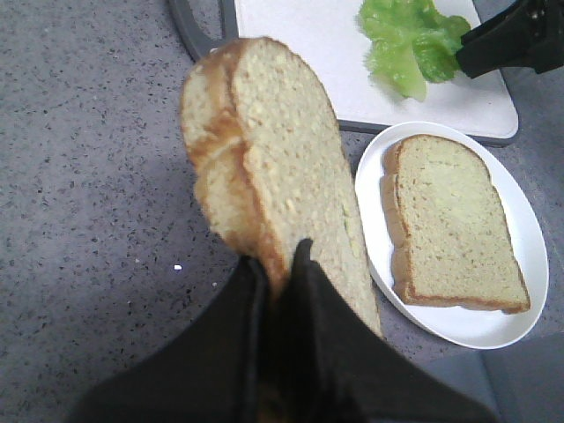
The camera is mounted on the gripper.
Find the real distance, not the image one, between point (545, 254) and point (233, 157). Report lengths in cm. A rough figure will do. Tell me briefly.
The estimated distance from point (233, 157) to point (545, 254) is 35 cm.
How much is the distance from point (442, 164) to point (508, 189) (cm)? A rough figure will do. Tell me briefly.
The segment joining point (442, 164) and point (508, 189) has a length of 8 cm.
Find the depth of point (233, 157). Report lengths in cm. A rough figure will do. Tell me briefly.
From where the picture was taken, point (233, 157) is about 11 cm away.
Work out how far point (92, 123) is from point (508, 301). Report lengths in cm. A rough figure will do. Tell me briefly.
The straight-line distance between point (92, 123) and point (508, 301) is 32 cm.
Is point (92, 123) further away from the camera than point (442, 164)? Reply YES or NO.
NO
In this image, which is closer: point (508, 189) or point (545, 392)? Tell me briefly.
Between point (508, 189) and point (545, 392), the one that comes first in depth is point (545, 392).
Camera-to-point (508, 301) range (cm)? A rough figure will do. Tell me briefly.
Seen from the camera, point (508, 301) lies at a depth of 33 cm.
